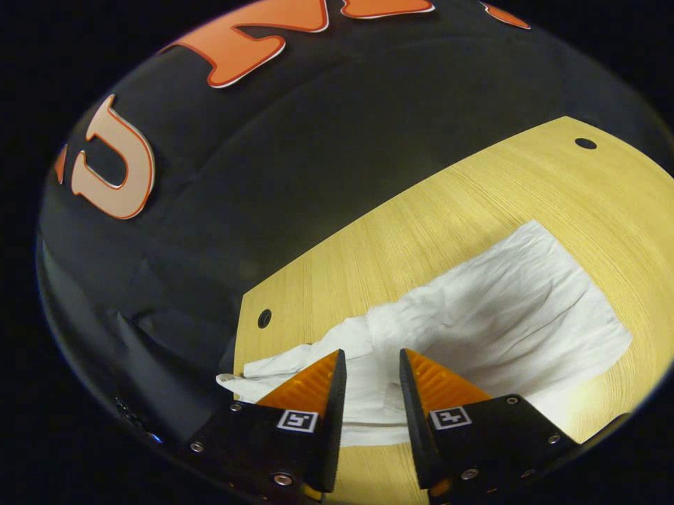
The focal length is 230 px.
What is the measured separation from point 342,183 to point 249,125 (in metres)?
0.204

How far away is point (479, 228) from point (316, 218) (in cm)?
30.6

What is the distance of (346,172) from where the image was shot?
0.373 metres

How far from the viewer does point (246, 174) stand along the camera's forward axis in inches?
13.10

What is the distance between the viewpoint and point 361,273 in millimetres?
355

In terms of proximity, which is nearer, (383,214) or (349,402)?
(349,402)

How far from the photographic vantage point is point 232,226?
1.368 ft

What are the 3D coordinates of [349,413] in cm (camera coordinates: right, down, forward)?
(0.8, 22.0, 20.5)

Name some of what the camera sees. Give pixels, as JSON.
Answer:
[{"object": "trousers", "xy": [511, 308]}]

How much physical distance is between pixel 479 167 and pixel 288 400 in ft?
1.542

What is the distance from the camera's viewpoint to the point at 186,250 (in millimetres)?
431

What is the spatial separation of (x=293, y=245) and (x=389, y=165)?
278 mm

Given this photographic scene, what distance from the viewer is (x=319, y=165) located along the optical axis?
352mm

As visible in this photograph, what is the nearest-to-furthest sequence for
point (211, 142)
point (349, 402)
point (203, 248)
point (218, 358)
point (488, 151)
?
point (349, 402), point (211, 142), point (488, 151), point (203, 248), point (218, 358)

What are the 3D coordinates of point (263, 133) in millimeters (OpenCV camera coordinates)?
(-115, -200, 280)

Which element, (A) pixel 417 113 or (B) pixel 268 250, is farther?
(B) pixel 268 250

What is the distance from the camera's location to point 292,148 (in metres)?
0.314

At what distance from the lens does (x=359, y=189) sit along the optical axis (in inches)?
16.16
